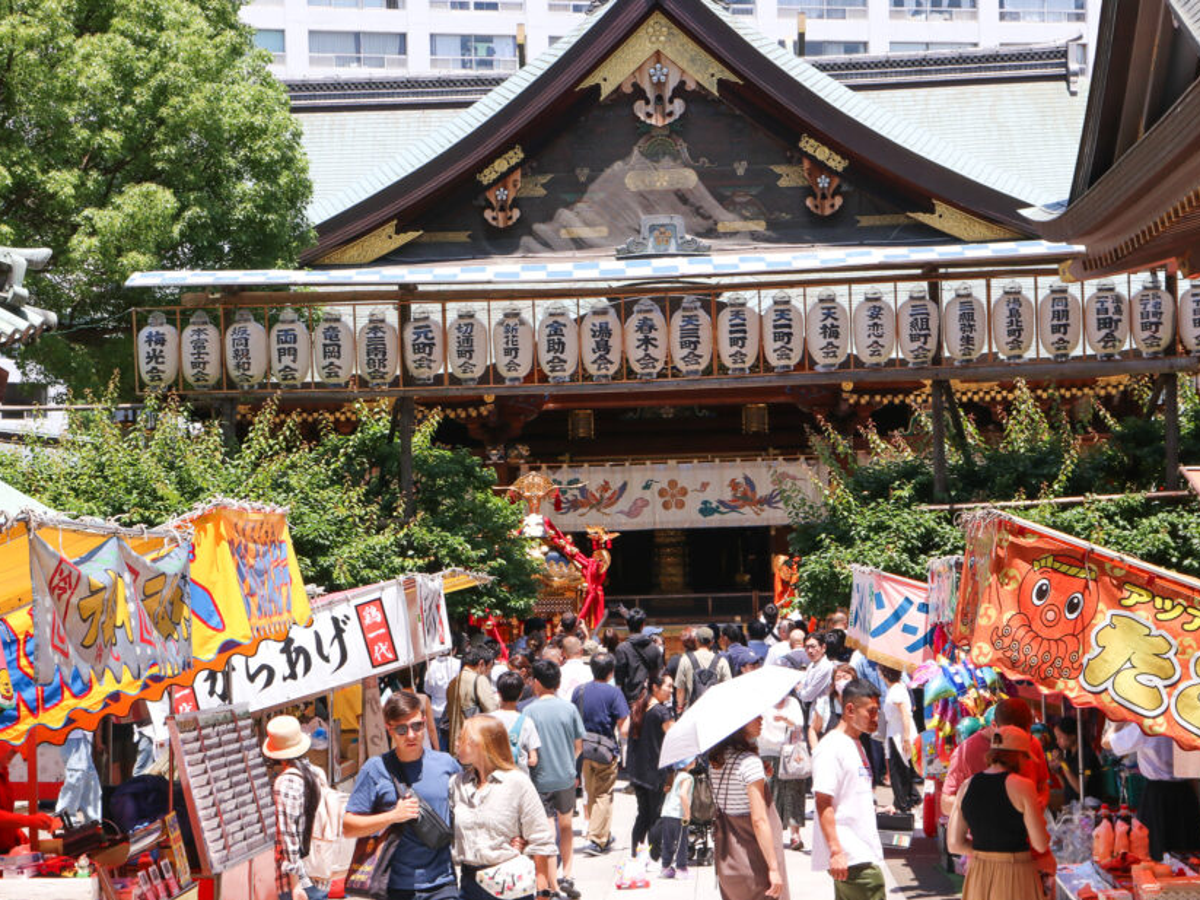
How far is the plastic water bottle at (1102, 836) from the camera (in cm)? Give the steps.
Opposite edges: (1104, 813), (1104, 864)
Real span: about 24.6 cm
Span in pixels = 864 - 813 = 51 px
Focal length: about 1650 px
Depth = focal length * real span / span in pixels = 1650 * 24.6 / 51 = 795.9 cm
